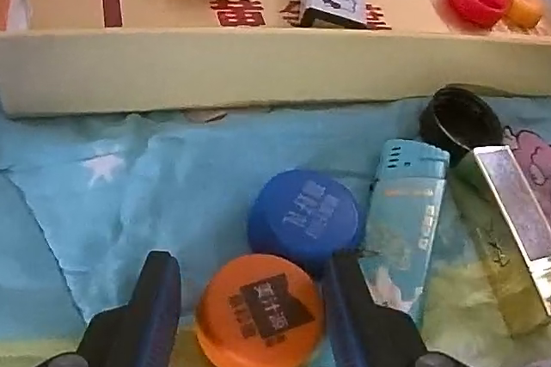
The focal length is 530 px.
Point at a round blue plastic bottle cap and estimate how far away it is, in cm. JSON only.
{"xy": [305, 220], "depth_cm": 13.3}
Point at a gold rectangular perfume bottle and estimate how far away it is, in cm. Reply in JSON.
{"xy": [515, 238], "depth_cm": 14.0}
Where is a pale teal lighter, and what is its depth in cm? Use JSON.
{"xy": [403, 217], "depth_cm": 14.5}
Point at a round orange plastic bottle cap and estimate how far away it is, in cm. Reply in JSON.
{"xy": [259, 329], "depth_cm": 11.2}
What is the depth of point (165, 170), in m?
0.140
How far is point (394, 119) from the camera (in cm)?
17.8
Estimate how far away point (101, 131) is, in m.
0.145
